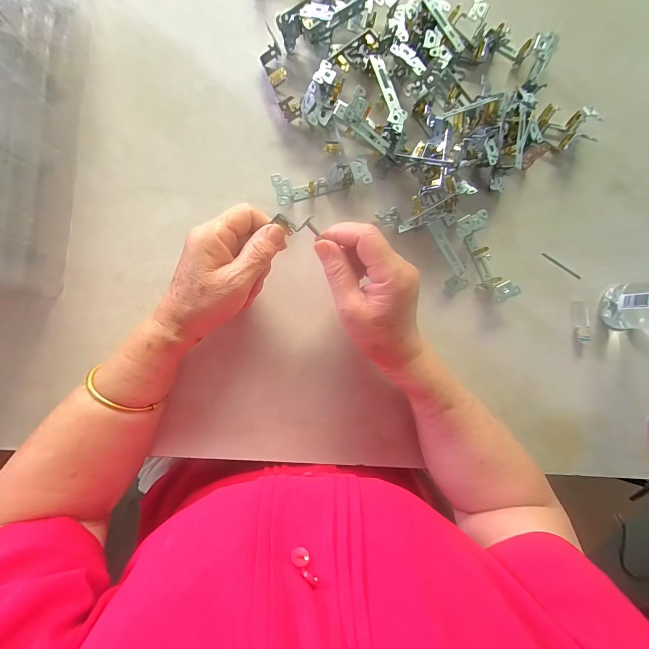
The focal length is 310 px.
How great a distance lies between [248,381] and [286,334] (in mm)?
67

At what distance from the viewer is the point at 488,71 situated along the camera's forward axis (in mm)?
377

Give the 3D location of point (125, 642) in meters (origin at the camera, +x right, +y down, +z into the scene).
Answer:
(-0.104, 0.166, 0.160)

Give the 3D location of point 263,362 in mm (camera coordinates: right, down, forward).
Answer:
(-67, 42, 337)

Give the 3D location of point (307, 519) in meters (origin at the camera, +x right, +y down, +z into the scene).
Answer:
(-0.012, 0.138, 0.216)

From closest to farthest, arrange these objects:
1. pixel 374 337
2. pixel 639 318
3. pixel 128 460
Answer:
pixel 374 337
pixel 128 460
pixel 639 318

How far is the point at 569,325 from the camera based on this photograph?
0.387m

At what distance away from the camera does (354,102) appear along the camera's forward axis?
12.12 inches

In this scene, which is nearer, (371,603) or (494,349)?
(371,603)

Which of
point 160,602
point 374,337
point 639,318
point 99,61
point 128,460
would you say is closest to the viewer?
point 160,602

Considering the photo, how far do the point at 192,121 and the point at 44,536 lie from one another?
400mm

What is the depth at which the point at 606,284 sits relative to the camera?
397mm

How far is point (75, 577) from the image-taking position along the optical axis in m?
0.214

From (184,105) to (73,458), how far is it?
0.358 m

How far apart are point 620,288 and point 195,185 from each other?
20.52 inches

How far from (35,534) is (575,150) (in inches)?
26.70

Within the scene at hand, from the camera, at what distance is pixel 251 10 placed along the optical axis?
34.7 centimetres

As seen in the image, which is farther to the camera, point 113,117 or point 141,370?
point 113,117

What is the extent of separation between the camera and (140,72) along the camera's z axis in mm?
323

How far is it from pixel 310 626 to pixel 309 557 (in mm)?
38

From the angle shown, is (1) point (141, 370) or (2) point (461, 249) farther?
(2) point (461, 249)

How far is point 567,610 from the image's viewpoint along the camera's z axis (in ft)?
0.638

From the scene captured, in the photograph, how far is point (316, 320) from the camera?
349mm
